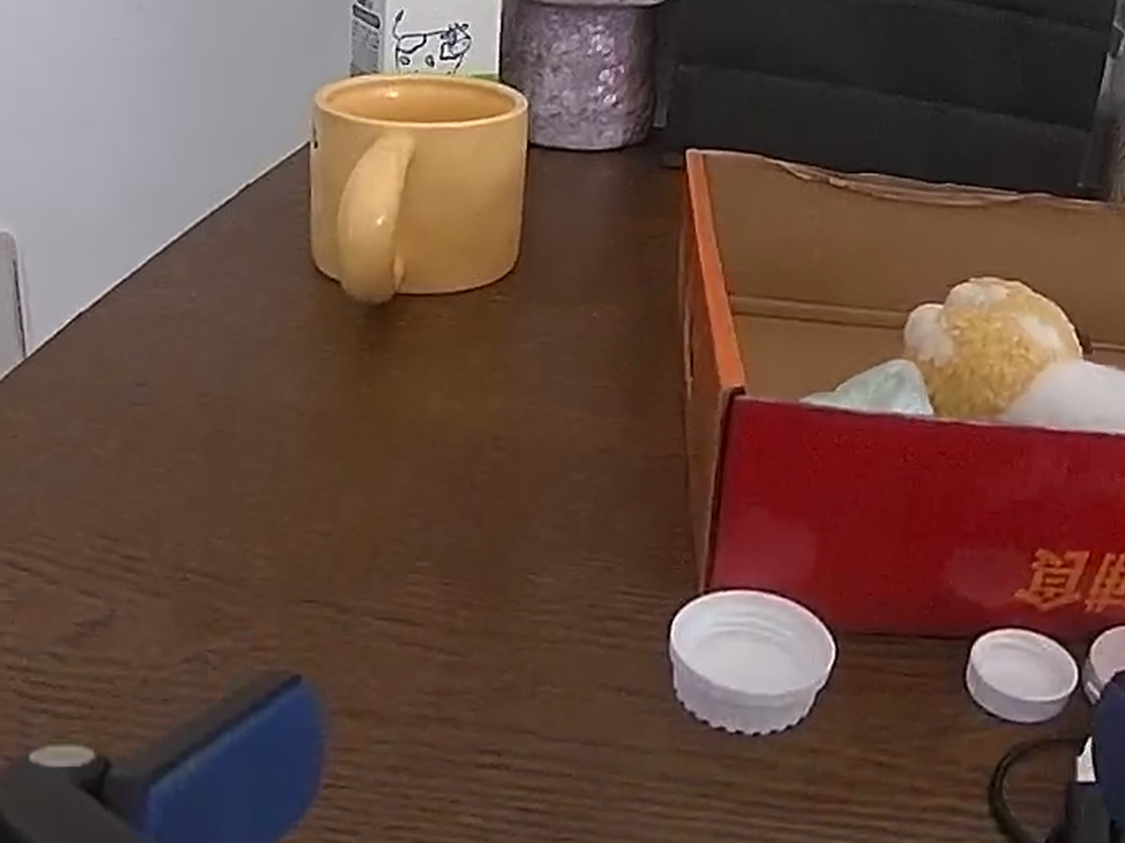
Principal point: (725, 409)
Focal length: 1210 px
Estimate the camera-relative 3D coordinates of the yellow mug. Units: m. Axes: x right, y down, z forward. (-0.120, -0.091, 0.476)
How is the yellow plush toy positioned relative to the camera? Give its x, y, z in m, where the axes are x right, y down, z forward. (0.088, -0.013, 0.388)
